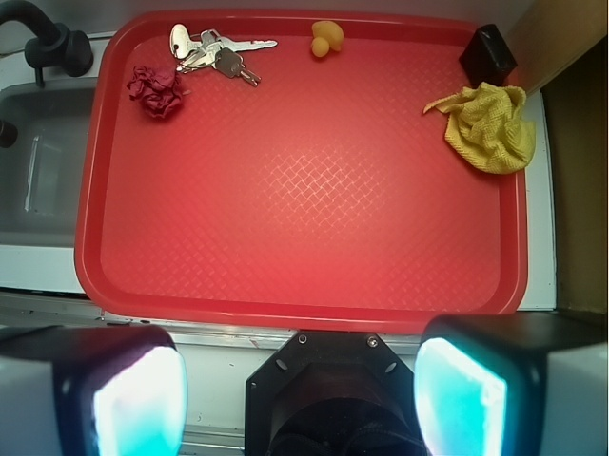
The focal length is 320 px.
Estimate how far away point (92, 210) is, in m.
0.298
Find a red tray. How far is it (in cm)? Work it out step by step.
Position in the image: (295, 237)
Endpoints: (87, 159), (523, 180)
Apparent size = √((523 − 87)² + (180 − 159)²) = 437 px
Real size ≈ 42.1 cm
Distance from the camera = focal length × real size ÷ apparent size = 320 × 42.1 ÷ 437 = 30.8 cm
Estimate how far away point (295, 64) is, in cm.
31.5
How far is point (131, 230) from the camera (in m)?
0.301
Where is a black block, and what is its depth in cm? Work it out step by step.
Position in the image: (487, 53)
Endpoints: (465, 71), (507, 47)
Apparent size = √((507 − 465)² + (71 − 47)²) = 48 px
Real size ≈ 4.3 cm
Distance from the camera = focal length × real size ÷ apparent size = 320 × 4.3 ÷ 48 = 28.7 cm
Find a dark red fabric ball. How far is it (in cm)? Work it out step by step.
Position in the image: (157, 92)
Endpoints: (133, 68), (178, 106)
Apparent size = √((178 − 133)² + (106 − 68)²) = 59 px
Real size ≈ 5.7 cm
Distance from the camera = focal length × real size ÷ apparent size = 320 × 5.7 ÷ 59 = 30.9 cm
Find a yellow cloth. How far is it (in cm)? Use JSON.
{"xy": [492, 128], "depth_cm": 25.8}
